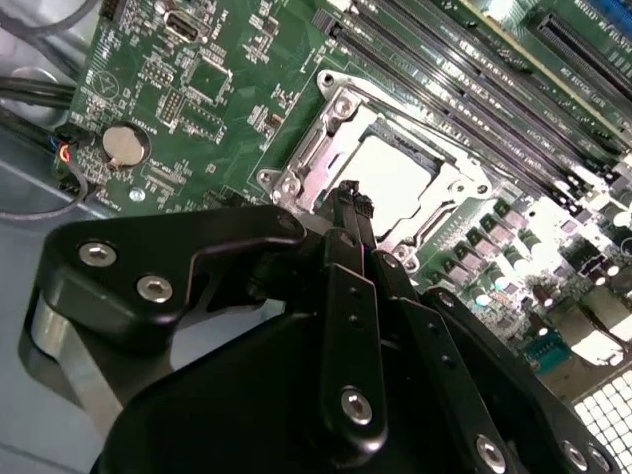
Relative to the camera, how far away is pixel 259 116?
18.6 centimetres

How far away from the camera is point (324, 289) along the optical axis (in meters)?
0.09

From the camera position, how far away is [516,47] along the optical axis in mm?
162

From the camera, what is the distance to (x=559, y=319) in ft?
0.75

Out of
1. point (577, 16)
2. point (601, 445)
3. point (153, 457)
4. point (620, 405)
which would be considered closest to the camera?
point (153, 457)

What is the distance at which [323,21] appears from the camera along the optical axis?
149 millimetres

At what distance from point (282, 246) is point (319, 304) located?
2.3cm

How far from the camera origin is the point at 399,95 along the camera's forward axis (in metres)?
0.18

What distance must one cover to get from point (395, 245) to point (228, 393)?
0.518 ft

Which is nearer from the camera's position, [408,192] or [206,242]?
[206,242]

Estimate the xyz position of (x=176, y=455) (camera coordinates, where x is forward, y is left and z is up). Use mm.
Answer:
(53, 19, -29)

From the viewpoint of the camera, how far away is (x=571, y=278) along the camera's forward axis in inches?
8.83

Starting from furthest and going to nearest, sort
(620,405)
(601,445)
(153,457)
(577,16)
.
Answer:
1. (620,405)
2. (577,16)
3. (601,445)
4. (153,457)

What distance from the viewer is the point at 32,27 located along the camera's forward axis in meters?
0.18

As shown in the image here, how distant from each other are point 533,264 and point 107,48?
24.2cm

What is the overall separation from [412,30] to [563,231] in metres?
0.13

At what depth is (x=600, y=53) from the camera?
0.16 meters

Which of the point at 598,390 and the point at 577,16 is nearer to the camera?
the point at 577,16

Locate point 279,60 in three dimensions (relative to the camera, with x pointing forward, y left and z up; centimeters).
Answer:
(17.4, 1.6, 7.8)

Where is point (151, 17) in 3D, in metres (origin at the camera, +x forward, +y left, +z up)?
(0.167, 0.070, 0.094)

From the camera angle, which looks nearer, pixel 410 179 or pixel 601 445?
pixel 601 445

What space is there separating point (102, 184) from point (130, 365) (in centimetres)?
16.8

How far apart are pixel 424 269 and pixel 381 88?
0.10 meters
